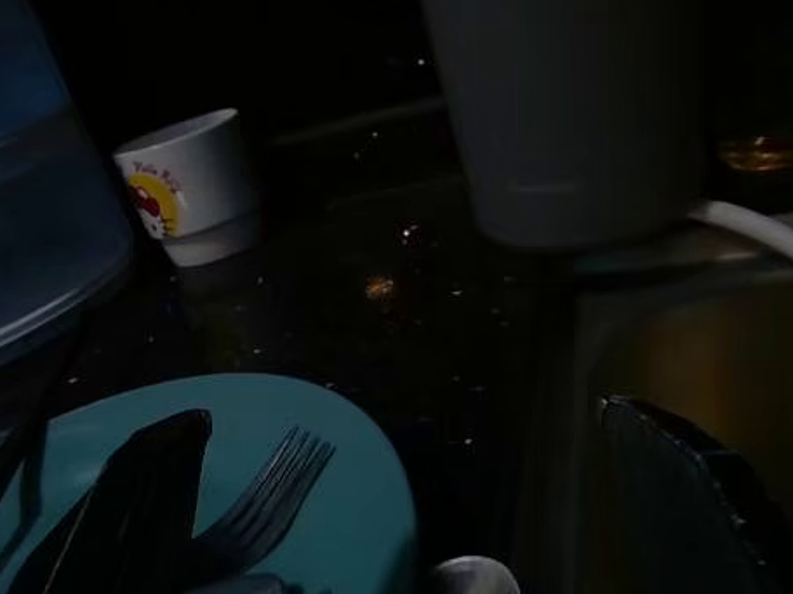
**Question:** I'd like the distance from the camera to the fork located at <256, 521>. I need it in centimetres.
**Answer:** 19.6 cm

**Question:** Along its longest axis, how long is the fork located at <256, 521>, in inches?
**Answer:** 2.1 in

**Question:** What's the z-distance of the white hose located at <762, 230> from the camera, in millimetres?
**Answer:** 311 mm

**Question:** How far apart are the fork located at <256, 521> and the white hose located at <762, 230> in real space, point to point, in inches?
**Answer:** 10.2 in

